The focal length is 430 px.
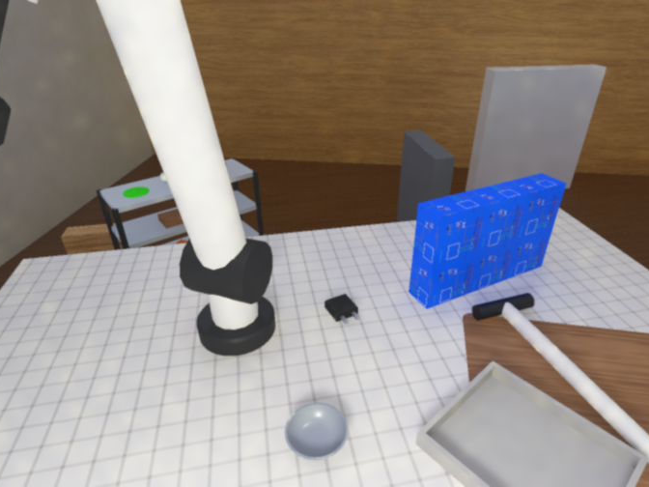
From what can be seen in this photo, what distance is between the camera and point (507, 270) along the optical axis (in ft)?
2.659

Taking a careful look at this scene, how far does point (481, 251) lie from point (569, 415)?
29.5 cm

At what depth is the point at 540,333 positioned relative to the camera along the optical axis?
25.98 inches

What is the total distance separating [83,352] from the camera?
2.246 ft

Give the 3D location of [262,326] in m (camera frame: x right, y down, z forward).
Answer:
(-0.096, 0.129, 0.675)

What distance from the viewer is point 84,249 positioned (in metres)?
2.065

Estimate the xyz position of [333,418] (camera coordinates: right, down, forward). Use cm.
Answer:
(1.3, 22.7, 55.7)

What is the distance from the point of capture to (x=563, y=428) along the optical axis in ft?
1.782

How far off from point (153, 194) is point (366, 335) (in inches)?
45.06

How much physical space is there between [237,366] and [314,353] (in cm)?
11.8

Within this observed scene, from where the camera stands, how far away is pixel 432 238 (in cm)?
68.9

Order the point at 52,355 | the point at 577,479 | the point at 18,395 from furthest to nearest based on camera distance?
the point at 52,355 → the point at 18,395 → the point at 577,479

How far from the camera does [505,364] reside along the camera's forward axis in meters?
0.641

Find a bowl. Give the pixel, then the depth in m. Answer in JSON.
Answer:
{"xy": [316, 431], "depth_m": 0.550}

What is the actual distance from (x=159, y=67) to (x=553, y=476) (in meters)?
0.618

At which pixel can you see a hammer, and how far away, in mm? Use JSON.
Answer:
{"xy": [578, 380], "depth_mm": 585}

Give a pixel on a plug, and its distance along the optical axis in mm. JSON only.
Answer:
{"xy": [342, 308], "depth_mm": 733}

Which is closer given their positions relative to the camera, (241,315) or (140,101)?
(140,101)

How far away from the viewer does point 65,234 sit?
6.648 feet

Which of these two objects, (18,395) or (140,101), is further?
(18,395)

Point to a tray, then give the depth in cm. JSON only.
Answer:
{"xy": [523, 440], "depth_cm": 53.1}
